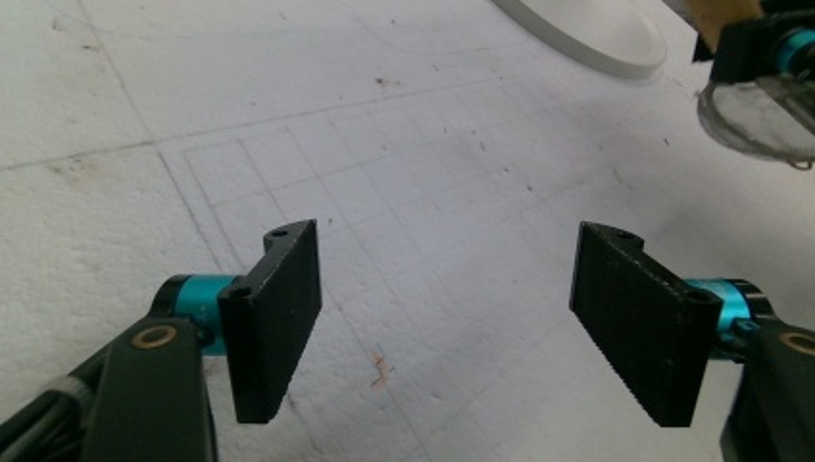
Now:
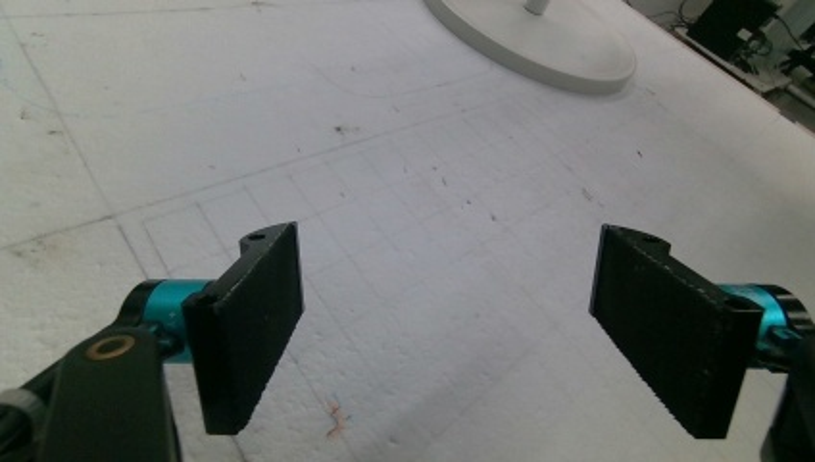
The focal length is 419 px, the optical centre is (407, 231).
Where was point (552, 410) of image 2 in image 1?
[584, 380]
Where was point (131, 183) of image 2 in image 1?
[171, 111]
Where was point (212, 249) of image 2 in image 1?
[254, 187]
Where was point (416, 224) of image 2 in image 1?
[456, 185]
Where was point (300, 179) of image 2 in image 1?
[342, 127]
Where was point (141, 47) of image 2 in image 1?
out of view
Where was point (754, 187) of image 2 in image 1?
[770, 187]
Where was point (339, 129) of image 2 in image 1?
[380, 81]
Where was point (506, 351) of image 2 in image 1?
[542, 319]
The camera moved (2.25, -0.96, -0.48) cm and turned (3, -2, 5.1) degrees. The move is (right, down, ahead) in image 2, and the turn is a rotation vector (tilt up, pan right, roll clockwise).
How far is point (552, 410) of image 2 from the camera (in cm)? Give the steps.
Same point in image 1: (584, 380)
Lens distortion: small
Without the rotation = (584, 380) rotated by (-3, 2, -5.1) degrees = (619, 390)
Parallax in x = 619 − 552 = 67 px
Pixels from centre = 619 − 407 = 212 px
Depth = (focal length × move right − pixels from centre × move ahead) ÷ parallax = (419 × 2.25 − 212 × (-0.48)) ÷ 67 = (942.75 − (-101.76)) ÷ 67 = 1044.51 ÷ 67 = 15.6 cm
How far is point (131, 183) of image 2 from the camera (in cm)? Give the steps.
Same point in image 1: (171, 111)
Lens distortion: small
Without the rotation = (171, 111) rotated by (-3, 2, -5.1) degrees = (184, 156)
Parallax in x = 184 − 131 = 53 px
Pixels from centre = 184 − 407 = -223 px
Depth = (focal length × move right − pixels from centre × move ahead) ÷ parallax = (419 × 2.25 − (-223) × (-0.48)) ÷ 53 = (942.75 − 107.04) ÷ 53 = 835.71 ÷ 53 = 15.8 cm
